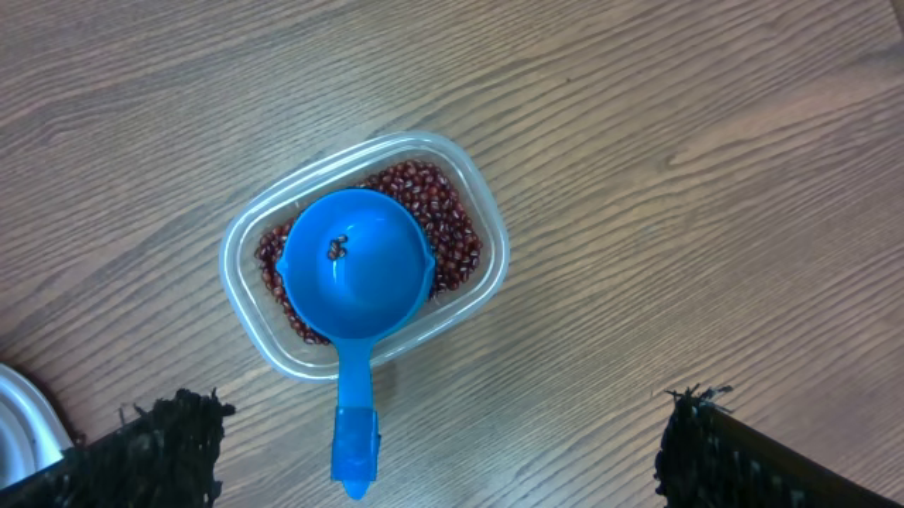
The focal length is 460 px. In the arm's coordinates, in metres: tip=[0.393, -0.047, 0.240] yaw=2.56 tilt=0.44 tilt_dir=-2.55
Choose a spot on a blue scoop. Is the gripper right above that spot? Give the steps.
Blue scoop: at (356, 294)
Spot straight below the gripper: (395, 301)
Offset right in the picture ≈ -0.023 m
Offset up in the picture ≈ 0.003 m
Picture right, in the arm's axes = (cos(yaw), sin(yaw)) = (cos(2.56), sin(2.56)) = (-0.836, 0.549)
Picture up, in the arm's axes = (-sin(yaw), cos(yaw)) = (-0.549, -0.836)
Move = offset right × picture right + offset up × picture up = -0.023 × (-0.836, 0.549) + 0.003 × (-0.549, -0.836) = (0.018, -0.015) m
New position = tip + move = (0.393, -0.047) + (0.018, -0.015) = (0.411, -0.062) m
Distance to move = √(0.018² + (-0.015)²) = 0.023 m
Lined up (within 0.02 m)? 0.023 ≥ 0.02, so no
